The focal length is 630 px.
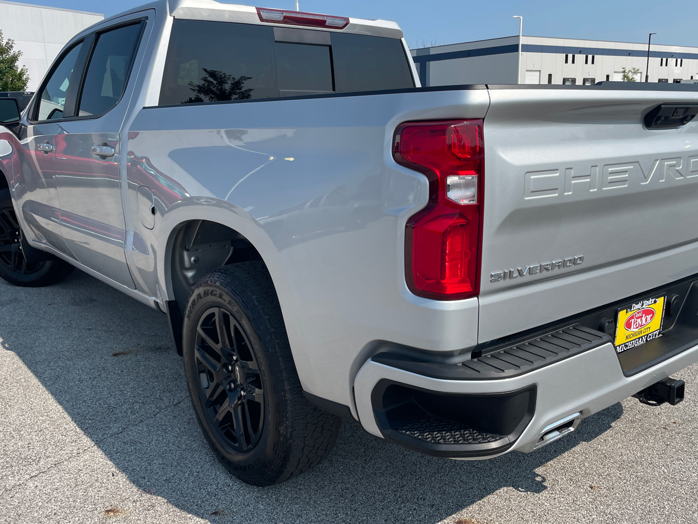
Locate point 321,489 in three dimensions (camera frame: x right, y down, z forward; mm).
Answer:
(-116, 946, 2617)

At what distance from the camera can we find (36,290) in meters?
5.53

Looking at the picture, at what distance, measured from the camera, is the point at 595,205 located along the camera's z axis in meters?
2.00

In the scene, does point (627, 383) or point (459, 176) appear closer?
point (459, 176)

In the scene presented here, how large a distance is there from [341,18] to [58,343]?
2.84 metres

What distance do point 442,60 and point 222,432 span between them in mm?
57876

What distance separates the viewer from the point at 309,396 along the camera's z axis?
2271 millimetres

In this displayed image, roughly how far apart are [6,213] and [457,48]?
5589cm

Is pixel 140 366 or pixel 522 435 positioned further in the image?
pixel 140 366

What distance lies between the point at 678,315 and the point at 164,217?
227 cm

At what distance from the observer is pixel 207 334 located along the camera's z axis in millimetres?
2767

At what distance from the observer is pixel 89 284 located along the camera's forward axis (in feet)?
18.7

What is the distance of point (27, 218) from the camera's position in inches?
190

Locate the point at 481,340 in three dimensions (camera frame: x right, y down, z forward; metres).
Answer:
(0.39, 0.23, 1.84)

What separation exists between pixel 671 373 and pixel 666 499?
528 mm

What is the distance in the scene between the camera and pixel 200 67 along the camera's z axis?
340cm

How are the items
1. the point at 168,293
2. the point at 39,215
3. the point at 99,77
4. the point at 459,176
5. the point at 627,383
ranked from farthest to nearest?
the point at 39,215 > the point at 99,77 > the point at 168,293 > the point at 627,383 > the point at 459,176

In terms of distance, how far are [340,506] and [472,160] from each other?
1.52m

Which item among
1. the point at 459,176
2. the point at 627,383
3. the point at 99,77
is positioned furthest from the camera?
the point at 99,77

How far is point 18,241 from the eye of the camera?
5.50 m

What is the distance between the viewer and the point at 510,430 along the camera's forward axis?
185 cm

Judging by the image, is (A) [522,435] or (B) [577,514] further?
(B) [577,514]

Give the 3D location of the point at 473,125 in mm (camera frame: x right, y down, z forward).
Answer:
(342, -375, 1717)
